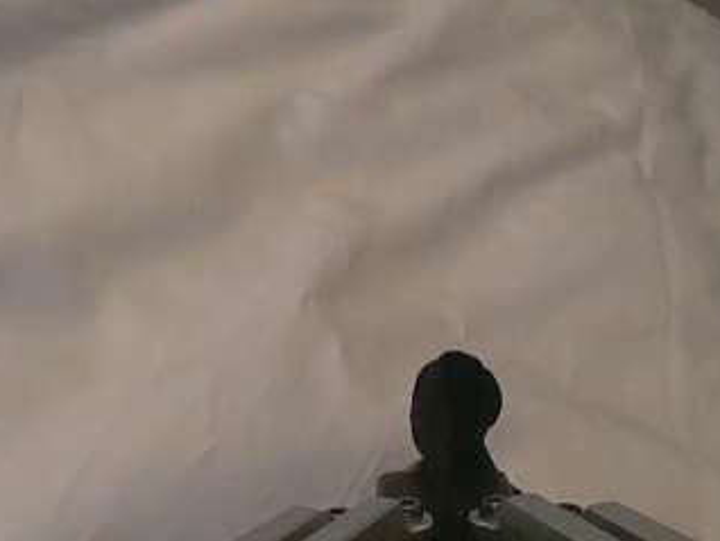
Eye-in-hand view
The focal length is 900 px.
I'd like the distance from the camera to pixel column 349, row 363. In inches, please. 12
If I'm looking through this camera, how far away is pixel column 612, row 424 in inches? 14
Where along the depth axis is pixel column 313, row 442, counting from the camera in inches? 10
Depth comparison between pixel column 315, row 347 and pixel column 28, row 428: which is farther? pixel column 315, row 347
I want to know how far pixel column 28, row 428 is from pixel column 315, row 347. In inches, please. 4
How far from pixel column 612, row 424 is pixel column 408, row 227 in inches? 5
